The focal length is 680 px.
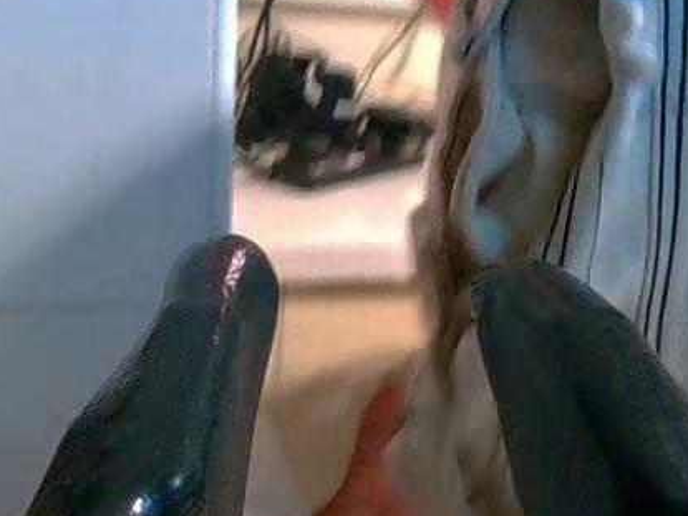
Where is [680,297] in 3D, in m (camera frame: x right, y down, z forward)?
(0.116, 0.013, 0.238)

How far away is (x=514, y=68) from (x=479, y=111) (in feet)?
0.062

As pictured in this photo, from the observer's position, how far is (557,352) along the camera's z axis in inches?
3.03

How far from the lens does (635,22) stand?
20.1cm

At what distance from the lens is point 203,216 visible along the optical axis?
0.288 metres

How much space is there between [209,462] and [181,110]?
0.224m

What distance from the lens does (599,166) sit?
22.1 cm

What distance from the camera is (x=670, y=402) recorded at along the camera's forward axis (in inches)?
2.62

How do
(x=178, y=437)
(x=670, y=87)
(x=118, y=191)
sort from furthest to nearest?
(x=118, y=191) > (x=670, y=87) > (x=178, y=437)

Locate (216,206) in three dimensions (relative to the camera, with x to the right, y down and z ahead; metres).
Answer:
(-0.055, -0.022, 0.288)

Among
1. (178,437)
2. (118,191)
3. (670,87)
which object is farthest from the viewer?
(118,191)

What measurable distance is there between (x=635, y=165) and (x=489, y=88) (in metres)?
0.055

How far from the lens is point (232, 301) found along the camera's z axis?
7.8cm

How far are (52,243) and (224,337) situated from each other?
23.1 centimetres

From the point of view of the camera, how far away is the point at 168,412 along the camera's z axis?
0.063 m

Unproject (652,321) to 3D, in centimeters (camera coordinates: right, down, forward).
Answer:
(10.6, 2.1, 23.8)

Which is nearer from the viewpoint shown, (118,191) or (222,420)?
(222,420)

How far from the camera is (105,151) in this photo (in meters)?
0.265

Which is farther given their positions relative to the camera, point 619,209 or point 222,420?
point 619,209

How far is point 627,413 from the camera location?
6.6 centimetres

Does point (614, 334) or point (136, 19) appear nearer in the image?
point (614, 334)

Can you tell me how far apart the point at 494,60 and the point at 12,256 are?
0.674 ft
